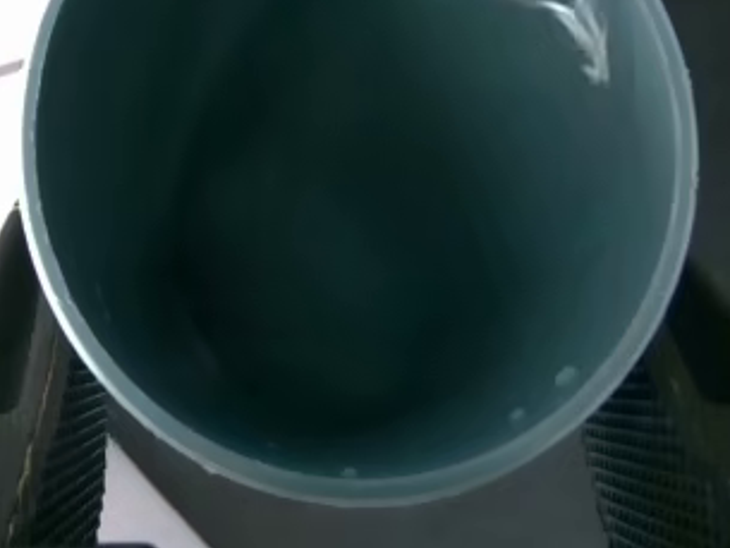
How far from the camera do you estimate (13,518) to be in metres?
0.069

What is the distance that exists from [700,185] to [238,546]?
0.493 meters

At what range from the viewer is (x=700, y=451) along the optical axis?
8.3 cm

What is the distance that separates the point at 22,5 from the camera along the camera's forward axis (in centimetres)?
43.5

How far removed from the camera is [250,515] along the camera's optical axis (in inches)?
23.04

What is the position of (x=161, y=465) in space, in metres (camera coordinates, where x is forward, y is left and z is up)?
(0.685, 0.183, -0.170)

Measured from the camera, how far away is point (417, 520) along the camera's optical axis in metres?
0.427

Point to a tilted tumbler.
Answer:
[357,151]

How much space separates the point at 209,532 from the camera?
0.664 metres

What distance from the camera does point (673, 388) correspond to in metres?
0.090

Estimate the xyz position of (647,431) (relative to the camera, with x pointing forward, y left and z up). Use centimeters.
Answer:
(9.3, -3.1, -1.7)

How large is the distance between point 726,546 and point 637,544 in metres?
0.019

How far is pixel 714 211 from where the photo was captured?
0.804 ft
